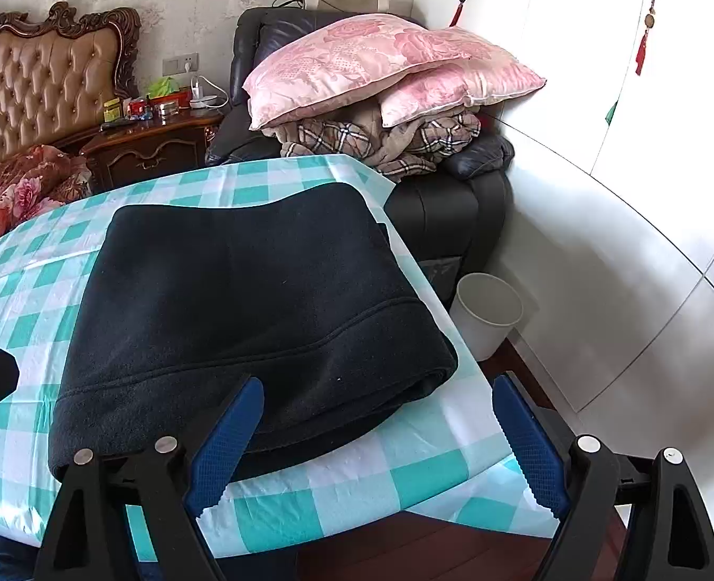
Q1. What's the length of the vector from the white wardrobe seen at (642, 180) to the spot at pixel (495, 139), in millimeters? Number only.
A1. 509

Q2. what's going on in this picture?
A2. a gripper with blue pads is in front of a folded black cloth on a checkered surface, in a room with an armchair, some pillows and a small wooden nightstand.

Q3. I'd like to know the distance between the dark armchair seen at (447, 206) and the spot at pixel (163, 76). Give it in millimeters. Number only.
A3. 1415

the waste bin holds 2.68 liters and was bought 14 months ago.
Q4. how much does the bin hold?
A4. 2.68 liters

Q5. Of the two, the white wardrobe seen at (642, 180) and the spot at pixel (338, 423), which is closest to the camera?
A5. spot at pixel (338, 423)

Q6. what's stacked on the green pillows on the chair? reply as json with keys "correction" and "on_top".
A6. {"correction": "the pillows are pink, not green", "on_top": null}

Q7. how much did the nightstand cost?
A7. can't tell its price from a photo.

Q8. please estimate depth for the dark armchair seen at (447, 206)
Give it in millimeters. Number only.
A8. 890

